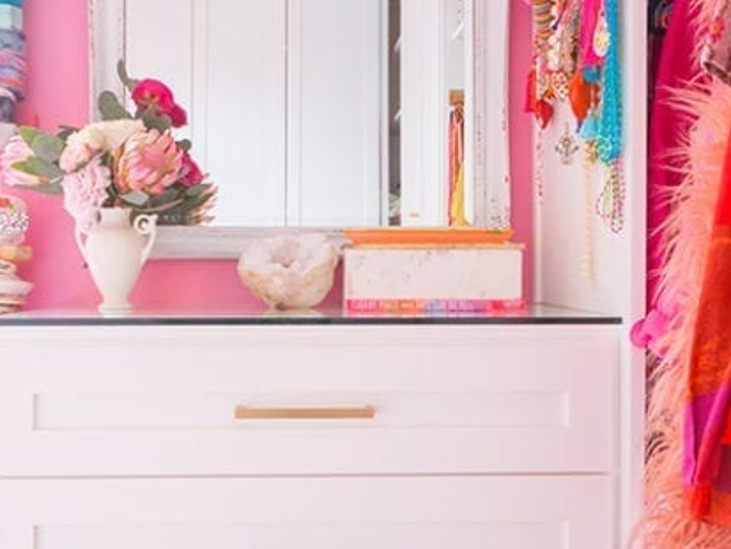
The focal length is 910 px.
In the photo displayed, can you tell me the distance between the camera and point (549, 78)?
60.3 inches

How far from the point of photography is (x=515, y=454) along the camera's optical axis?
1.30m

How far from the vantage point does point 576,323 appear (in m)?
1.33

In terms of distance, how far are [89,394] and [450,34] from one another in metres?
1.01

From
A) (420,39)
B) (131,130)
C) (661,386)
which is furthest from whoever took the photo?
(420,39)

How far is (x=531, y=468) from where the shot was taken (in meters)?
1.30

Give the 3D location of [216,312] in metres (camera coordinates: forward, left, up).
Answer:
(1.46, 0.24, -0.06)

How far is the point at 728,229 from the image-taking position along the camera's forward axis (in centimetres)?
100

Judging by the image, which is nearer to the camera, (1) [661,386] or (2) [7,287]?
(1) [661,386]

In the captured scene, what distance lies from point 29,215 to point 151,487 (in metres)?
0.72

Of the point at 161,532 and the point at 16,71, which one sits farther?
the point at 16,71

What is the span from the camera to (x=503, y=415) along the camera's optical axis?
131 centimetres

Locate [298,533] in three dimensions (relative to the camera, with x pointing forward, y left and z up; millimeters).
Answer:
(1283, 95, -367)

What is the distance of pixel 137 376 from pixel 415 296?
1.50 feet

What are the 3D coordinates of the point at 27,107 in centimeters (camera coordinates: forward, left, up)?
(173, 65, 32)

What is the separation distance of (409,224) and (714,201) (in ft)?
2.52

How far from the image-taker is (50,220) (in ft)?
5.72

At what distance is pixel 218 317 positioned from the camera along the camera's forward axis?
129 cm

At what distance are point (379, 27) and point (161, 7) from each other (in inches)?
16.6

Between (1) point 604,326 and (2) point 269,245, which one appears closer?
(1) point 604,326

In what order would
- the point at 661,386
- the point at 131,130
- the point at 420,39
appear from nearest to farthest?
the point at 661,386 < the point at 131,130 < the point at 420,39

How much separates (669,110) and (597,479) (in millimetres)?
541

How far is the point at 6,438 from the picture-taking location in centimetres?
124
